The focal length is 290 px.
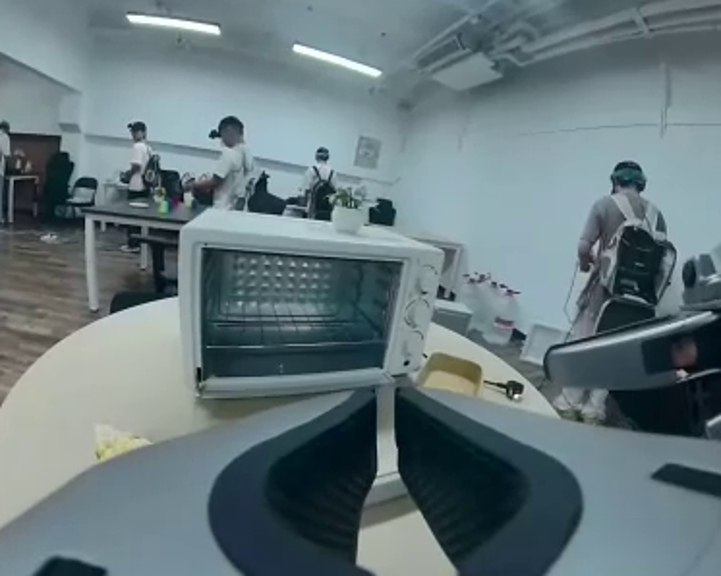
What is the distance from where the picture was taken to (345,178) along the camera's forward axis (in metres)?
4.661

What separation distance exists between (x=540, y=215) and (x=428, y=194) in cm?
197.2

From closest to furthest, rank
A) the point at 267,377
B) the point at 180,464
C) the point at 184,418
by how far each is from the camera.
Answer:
the point at 180,464, the point at 184,418, the point at 267,377

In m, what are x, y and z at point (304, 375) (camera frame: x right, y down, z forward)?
(-0.096, 0.151, 0.493)

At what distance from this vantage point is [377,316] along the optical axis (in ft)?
1.861

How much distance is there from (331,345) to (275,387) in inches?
5.85

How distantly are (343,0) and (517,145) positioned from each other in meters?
2.621

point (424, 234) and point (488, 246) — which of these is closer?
point (488, 246)

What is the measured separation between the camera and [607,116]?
5.721 ft

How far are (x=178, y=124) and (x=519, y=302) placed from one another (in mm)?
4985

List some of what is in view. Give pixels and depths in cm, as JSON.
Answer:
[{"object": "oven", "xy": [308, 312], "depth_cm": 70.0}]

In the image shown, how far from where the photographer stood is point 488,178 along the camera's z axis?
3.065 metres

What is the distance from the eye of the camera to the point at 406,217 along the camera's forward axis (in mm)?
4603

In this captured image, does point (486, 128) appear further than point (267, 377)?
Yes

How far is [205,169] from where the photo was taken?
3871 millimetres

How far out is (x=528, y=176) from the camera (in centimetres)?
256.1

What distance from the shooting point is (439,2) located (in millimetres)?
2119

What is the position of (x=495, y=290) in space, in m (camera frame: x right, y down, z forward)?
(1.294, 0.049, 2.638)
